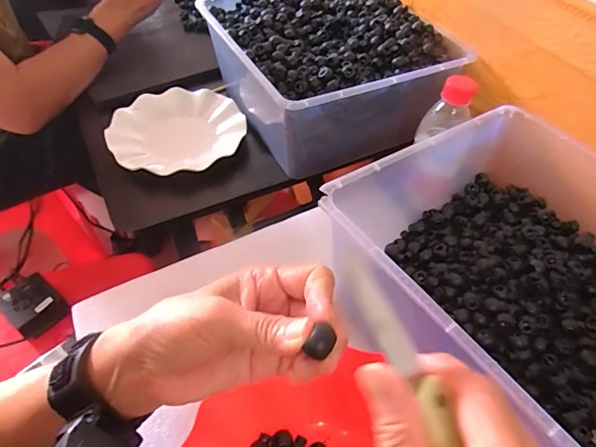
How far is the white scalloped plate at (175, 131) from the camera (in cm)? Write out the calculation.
Endpoints: (104, 140), (246, 121)
Physical size ≈ 20.6 cm
Size in the image = √((246 - 104)² + (140 - 121)²) = 143 px
Focal length ≈ 420 px
Depth = focal length × physical size / size in the image = 420 × 20.6 / 143 = 60.5 cm
